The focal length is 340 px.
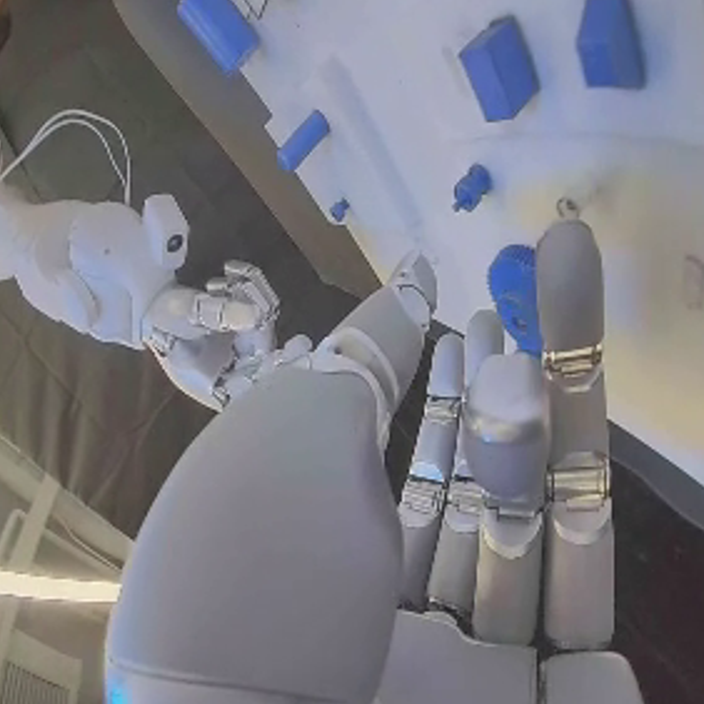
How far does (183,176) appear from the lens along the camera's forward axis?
98.5cm

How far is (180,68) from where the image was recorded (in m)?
0.430

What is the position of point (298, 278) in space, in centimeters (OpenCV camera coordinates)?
(-20.9, -23.3, 131.2)

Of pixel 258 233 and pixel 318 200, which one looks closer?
pixel 318 200

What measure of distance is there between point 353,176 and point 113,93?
3.626ft

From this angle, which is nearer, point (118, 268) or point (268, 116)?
point (118, 268)

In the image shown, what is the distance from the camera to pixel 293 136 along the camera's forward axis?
8.23 inches

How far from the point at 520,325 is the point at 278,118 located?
0.253 metres

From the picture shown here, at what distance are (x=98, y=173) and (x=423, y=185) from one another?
121.2 cm

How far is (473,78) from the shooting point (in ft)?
0.298

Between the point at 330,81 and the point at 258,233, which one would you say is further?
the point at 258,233

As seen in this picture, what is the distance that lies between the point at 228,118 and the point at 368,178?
0.346 meters

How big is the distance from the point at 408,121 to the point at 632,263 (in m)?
0.123

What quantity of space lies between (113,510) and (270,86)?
1562mm

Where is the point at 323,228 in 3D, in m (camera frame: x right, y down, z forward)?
(-0.042, -0.146, 0.487)

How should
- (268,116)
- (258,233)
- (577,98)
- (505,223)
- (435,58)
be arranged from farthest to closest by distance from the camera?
1. (258,233)
2. (268,116)
3. (505,223)
4. (435,58)
5. (577,98)

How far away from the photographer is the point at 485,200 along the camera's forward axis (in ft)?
0.549

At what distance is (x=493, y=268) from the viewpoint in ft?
0.603

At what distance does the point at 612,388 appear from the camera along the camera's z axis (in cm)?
16.4

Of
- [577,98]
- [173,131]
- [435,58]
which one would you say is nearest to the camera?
[577,98]

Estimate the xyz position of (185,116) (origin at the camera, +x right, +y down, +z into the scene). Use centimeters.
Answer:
(-52.1, -61.7, 92.8)

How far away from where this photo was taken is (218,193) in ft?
3.467

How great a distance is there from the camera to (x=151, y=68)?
33.22 inches
